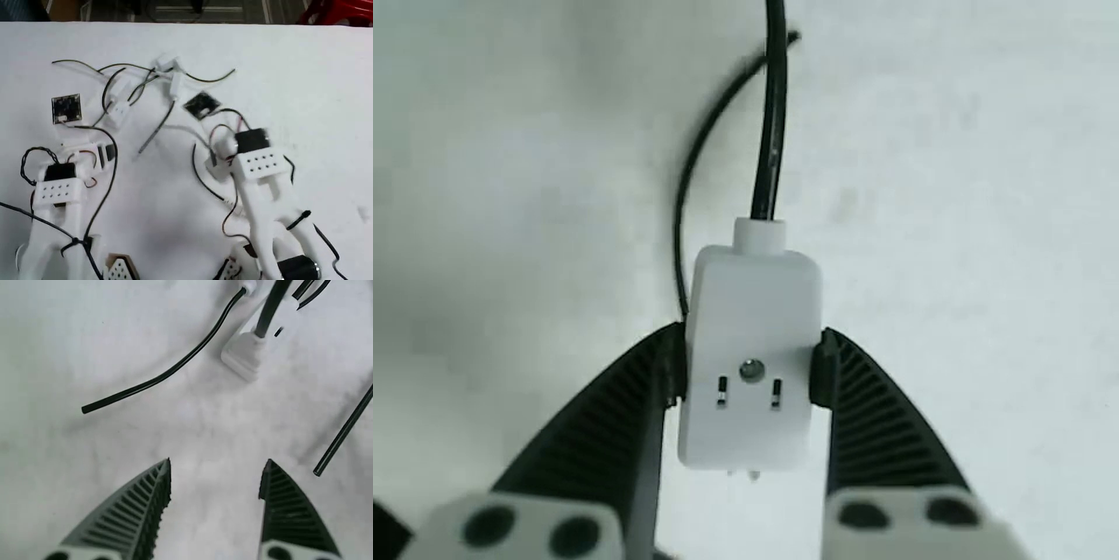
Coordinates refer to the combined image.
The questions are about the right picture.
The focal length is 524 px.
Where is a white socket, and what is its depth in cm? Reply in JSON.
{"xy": [748, 302], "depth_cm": 12.5}
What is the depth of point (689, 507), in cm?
22.1
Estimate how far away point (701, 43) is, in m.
0.17
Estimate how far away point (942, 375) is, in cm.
21.2
